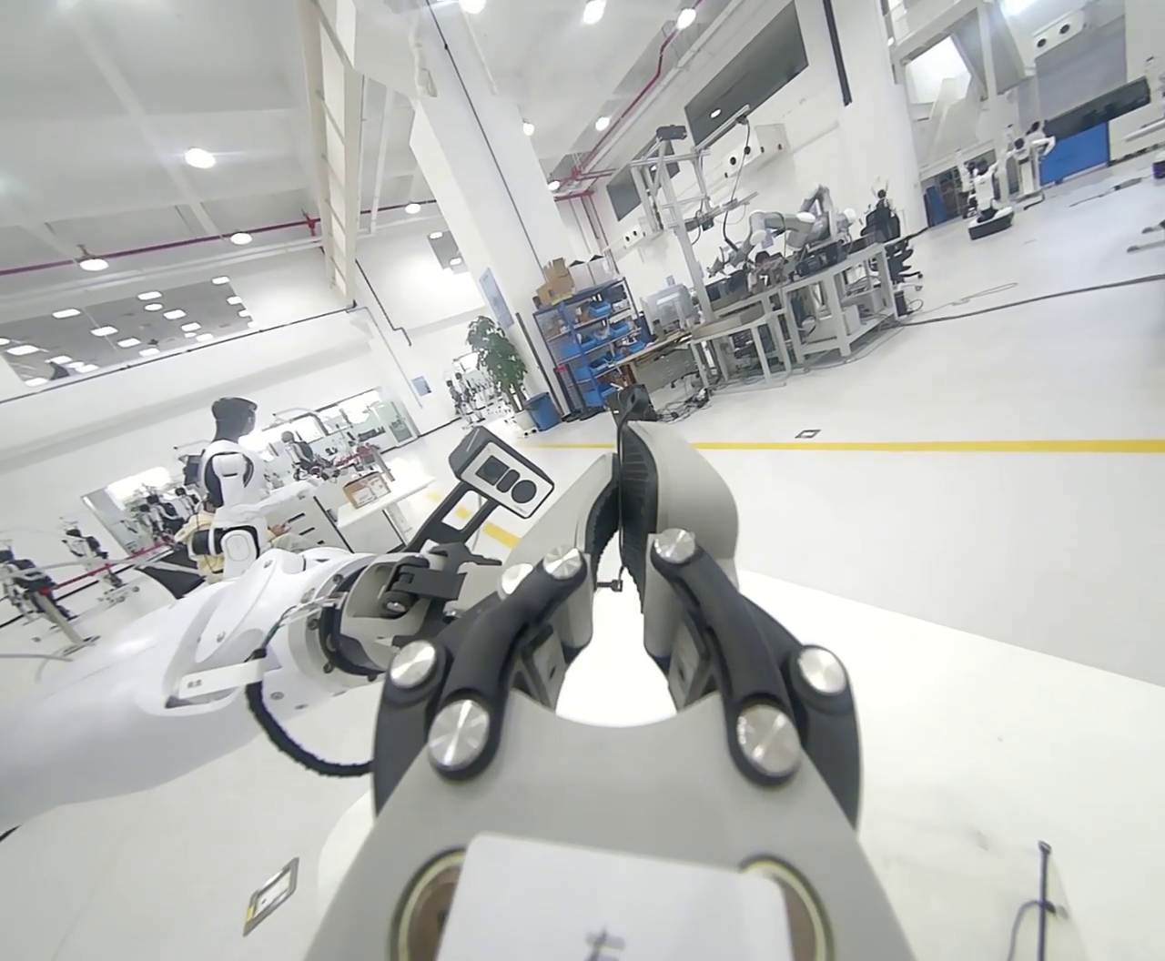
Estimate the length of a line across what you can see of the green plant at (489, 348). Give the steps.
Real span ≈ 116.5 cm
Opposite edges: (470, 323), (523, 392)
Span in the image = √((523 - 470)² + (392 - 323)²) = 87 px
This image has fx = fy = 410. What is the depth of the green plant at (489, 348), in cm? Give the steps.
Distance from the camera = focal length · real span / span in the image = 410 · 116.5 / 87 = 549.0 cm
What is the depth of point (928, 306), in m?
4.112
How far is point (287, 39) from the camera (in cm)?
446.6
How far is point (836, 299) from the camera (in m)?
3.469
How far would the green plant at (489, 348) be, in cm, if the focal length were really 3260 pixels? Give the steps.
Distance from the camera = focal length · real span / span in the image = 3260 · 116.5 / 87 = 4365.4 cm
